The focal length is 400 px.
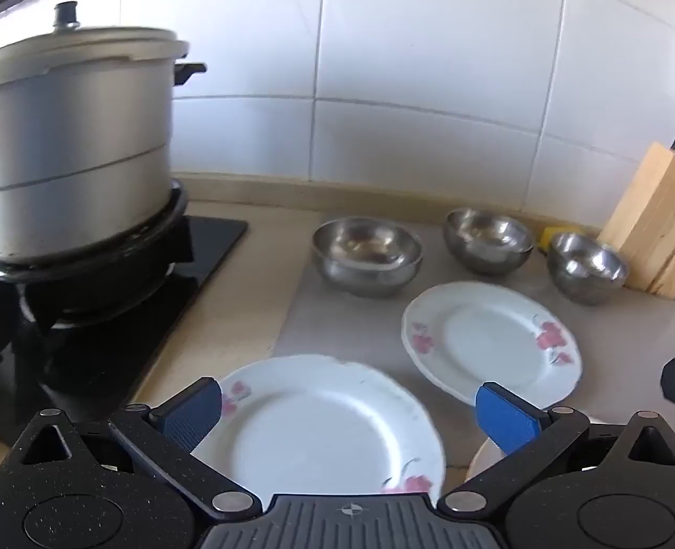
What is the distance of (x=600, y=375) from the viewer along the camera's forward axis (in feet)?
1.042

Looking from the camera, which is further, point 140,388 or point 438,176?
point 438,176

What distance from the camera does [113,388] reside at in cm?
27.3

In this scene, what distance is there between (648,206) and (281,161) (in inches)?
20.91

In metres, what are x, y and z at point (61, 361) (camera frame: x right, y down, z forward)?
(-0.252, 0.075, 0.287)

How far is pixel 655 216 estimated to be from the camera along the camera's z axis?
403 mm

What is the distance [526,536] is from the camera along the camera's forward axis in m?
0.046

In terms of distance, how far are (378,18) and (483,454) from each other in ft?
1.661

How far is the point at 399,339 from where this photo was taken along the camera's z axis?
35.4cm

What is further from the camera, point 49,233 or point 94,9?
point 94,9

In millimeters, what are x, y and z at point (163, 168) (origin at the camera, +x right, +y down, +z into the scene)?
(-170, -105, 350)

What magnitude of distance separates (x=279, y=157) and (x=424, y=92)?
0.758 feet

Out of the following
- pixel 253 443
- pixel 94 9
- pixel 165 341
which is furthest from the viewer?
pixel 94 9

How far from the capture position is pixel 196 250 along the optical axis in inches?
18.15

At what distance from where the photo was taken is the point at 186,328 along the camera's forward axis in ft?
1.149

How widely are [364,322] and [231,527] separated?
1.059 ft

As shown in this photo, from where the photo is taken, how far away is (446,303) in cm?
38.5

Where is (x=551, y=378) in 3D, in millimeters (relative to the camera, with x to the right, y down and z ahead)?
(188, 89, 300)

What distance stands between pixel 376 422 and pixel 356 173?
392 millimetres

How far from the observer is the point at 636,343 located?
0.359 meters

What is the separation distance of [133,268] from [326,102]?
339 millimetres

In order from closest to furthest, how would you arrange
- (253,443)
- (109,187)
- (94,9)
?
1. (253,443)
2. (109,187)
3. (94,9)

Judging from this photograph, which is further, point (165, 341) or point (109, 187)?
point (165, 341)
